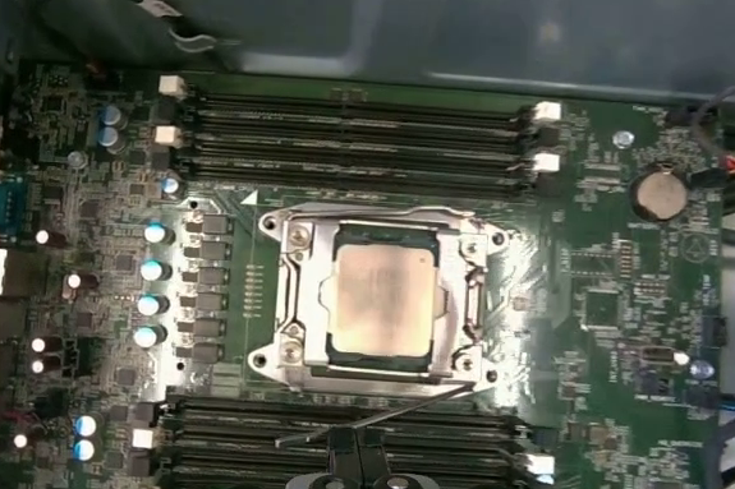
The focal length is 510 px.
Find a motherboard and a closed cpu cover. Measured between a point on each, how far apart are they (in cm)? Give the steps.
Motherboard: at (633, 328), depth ≈ 20.8 cm
Closed cpu cover: at (316, 248), depth ≈ 20.2 cm
Gap in the image plane ≈ 13.5 cm
Depth gap = 20.8 − 20.2 = 0.6 cm
Straight-line distance = √(gap in the image plane² + depth gap²) = √(13.5² + 0.6²) = 13.5 cm
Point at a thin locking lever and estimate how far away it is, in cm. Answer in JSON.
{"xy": [413, 406], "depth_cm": 20.2}
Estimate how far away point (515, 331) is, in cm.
20.7
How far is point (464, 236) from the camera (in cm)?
20.4
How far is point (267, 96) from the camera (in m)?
0.208
